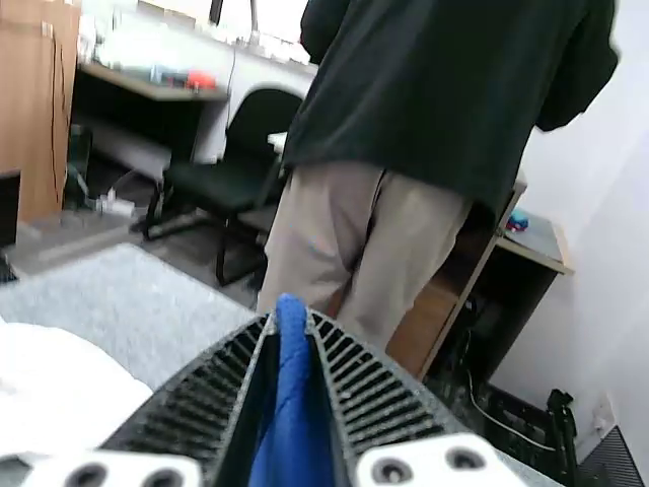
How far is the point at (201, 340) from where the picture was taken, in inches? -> The point at (201, 340) sits about 23.7 in away.
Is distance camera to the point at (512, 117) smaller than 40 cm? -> no
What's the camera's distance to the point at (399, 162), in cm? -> I'd estimate 69.2 cm.
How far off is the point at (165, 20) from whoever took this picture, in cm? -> 212.9 cm, roughly.
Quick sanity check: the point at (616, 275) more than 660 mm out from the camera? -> yes
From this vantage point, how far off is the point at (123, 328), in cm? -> The depth is 58.7 cm.
